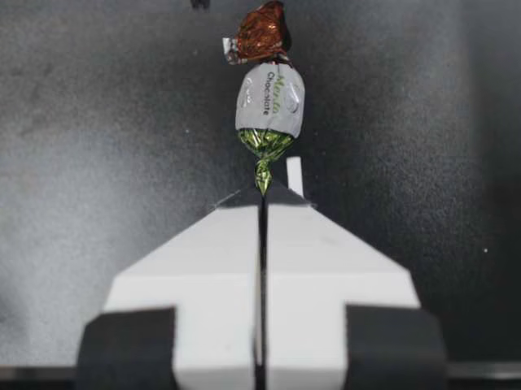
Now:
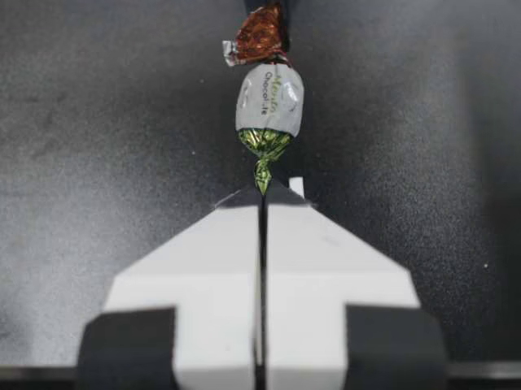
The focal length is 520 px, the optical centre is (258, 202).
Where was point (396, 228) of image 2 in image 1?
[396, 211]
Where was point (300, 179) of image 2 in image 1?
[298, 160]
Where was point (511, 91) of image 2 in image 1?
[519, 66]
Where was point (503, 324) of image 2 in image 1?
[500, 310]
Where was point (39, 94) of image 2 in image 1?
[24, 66]
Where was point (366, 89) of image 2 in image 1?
[368, 63]
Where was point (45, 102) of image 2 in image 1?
[31, 75]
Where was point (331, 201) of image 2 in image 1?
[330, 182]
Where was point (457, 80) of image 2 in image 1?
[462, 53]
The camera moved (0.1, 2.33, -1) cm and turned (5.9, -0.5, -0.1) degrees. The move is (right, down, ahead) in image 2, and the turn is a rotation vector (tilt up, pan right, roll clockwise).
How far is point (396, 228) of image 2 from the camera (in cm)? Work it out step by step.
Match in image 1: (396, 211)
Lens distortion: small
Without the rotation = (396, 211) rotated by (-5.9, 0.5, 0.1) degrees = (402, 265)
Parallax in y = 265 − 228 = 37 px
Pixels from centre = 265 − 202 = 63 px
Depth = (focal length × move down − pixels from centre × move ahead) / parallax = (520 × 2.33 − 63 × (-1)) / 37 = (1211.6 − (-63)) / 37 = 1274.6 / 37 = 34.4 cm
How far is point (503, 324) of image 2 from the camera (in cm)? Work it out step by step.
Match in image 1: (500, 310)
Lens distortion: small
Without the rotation = (500, 310) rotated by (-5.9, 0.5, 0.1) degrees = (512, 368)
Parallax in y = 368 − 324 = 44 px
Pixels from centre = 368 − 202 = 166 px
Depth = (focal length × move down − pixels from centre × move ahead) / parallax = (520 × 2.33 − 166 × (-1)) / 44 = (1211.6 − (-166)) / 44 = 1377.6 / 44 = 31.3 cm
